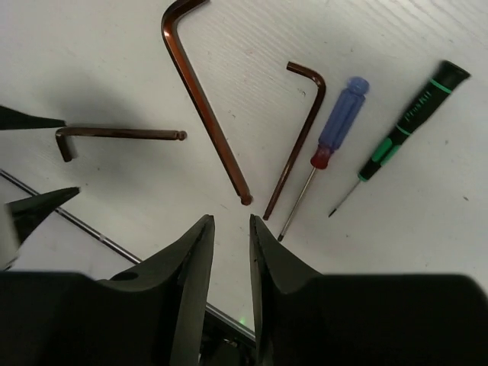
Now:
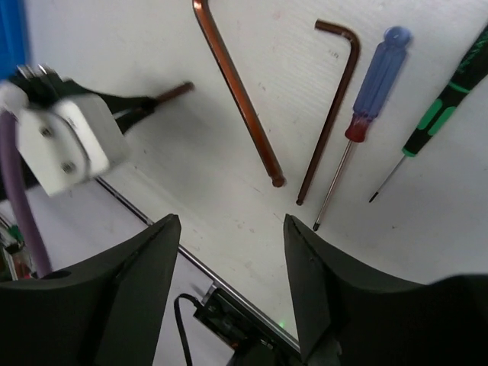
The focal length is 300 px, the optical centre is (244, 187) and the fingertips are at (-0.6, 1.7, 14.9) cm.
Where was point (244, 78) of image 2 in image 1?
[214, 105]
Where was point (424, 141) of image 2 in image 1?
[375, 170]
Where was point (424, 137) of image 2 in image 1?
[375, 167]
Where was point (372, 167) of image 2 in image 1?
[332, 189]
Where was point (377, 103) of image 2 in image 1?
[339, 138]
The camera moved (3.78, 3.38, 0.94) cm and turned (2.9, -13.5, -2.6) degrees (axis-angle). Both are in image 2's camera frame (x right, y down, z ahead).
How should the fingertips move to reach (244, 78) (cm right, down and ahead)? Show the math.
Same point in image 1: (214, 105)
Lens distortion: small
Without the rotation = (214, 105) rotated by (-2.9, 13.5, 2.6) degrees = (288, 121)
Disparity in x = 288 - 244 = 44 px
Pixels from centre = 288 - 244 = 44 px
Depth = (focal length · move right - pixels from centre · move ahead) / disparity = (300 · 3.78 - 44 · 0.94) / 44 = (1134 - 41.36) / 44 = 1092.64 / 44 = 24.8 cm
Right of the camera = (x - centre x) · depth / focal length = (244 - 244) · 24.8 / 300 = 0.0 cm
Down from the camera = (y - centre y) · depth / focal length = (78 - 187) · 24.8 / 300 = -9.0 cm
From the fingertips = (right, down, depth) - fingertips = (0.0, -9.0, 24.8) - (-0.6, 1.7, 14.9) = (0.6, -10.7, 9.9) cm
Between the fingers? no
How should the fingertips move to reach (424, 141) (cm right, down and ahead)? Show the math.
Same point in image 1: (375, 170)
Lens distortion: small
Without the rotation = (375, 170) rotated by (-2.9, 13.5, 2.6) degrees = (471, 192)
Disparity in y = 192 - 141 = 51 px
Pixels from centre = 192 - 187 = 5 px
Depth = (focal length · move down - pixels from centre · move ahead) / disparity = (300 · 3.38 - 5 · 0.94) / 51 = (1014 - 4.7) / 51 = 1009.3 / 51 = 19.8 cm
Right of the camera ≈ 12.1 cm
Down from the camera ≈ -3.1 cm
From the fingertips = (right, down, depth) - fingertips = (12.1, -3.1, 19.8) - (-0.6, 1.7, 14.9) = (12.7, -4.8, 4.9) cm
Between the fingers? no
